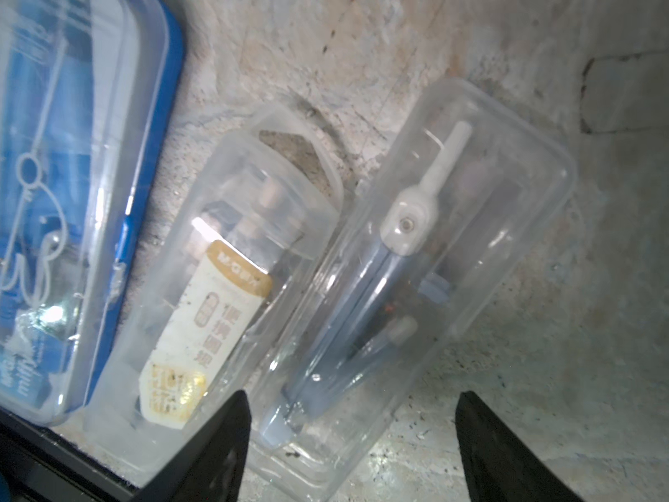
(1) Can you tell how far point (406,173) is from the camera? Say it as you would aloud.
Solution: nine centimetres
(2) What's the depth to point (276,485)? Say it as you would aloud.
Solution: thirteen centimetres
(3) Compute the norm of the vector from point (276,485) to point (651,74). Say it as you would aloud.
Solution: nineteen centimetres
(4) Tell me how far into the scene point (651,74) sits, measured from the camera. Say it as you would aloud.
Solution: seven centimetres
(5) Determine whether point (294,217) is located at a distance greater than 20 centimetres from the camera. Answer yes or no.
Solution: no
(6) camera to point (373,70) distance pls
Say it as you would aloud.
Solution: nine centimetres
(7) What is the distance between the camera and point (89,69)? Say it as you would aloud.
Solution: nine centimetres
